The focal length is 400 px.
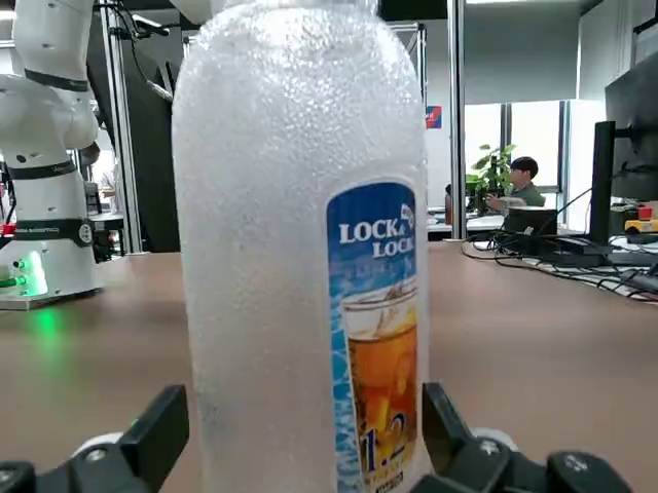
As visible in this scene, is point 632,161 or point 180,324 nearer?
point 180,324

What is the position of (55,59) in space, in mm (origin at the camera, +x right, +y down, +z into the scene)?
(-459, -316, 659)

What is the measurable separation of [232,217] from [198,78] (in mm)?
41

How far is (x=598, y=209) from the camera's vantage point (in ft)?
3.013

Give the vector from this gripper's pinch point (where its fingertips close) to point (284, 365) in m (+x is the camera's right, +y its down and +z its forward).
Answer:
(-0.005, -0.021, -0.041)

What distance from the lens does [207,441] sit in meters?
0.133

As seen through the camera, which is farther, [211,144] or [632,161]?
[632,161]

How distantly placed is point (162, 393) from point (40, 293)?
2.297 ft

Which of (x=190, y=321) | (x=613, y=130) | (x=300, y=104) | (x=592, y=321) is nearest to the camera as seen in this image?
(x=300, y=104)

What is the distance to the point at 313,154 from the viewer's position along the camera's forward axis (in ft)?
0.347

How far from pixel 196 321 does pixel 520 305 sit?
0.572 m

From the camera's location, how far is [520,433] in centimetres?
28.0

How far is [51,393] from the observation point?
0.366 meters

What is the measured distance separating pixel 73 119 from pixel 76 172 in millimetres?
92

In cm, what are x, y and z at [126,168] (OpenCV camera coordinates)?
(-71.0, -27.8, 138.2)

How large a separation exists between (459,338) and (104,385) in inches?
14.94

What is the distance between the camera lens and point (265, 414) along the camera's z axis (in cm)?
11.8

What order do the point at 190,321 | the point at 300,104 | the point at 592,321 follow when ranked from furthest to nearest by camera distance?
the point at 592,321
the point at 190,321
the point at 300,104

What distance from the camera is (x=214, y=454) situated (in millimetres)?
130

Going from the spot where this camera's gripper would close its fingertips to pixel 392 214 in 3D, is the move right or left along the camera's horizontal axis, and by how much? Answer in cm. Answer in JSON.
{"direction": "right", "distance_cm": 2.6}

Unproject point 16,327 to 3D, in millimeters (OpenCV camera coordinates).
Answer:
(-455, 115, 574)

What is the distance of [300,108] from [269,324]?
60mm

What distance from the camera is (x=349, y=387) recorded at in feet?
0.379

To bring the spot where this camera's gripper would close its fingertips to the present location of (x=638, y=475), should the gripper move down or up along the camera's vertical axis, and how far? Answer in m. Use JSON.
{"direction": "down", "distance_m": 0.081}

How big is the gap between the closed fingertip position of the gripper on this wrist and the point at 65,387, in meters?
0.339

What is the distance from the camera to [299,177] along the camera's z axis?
106 millimetres

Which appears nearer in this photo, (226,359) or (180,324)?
(226,359)
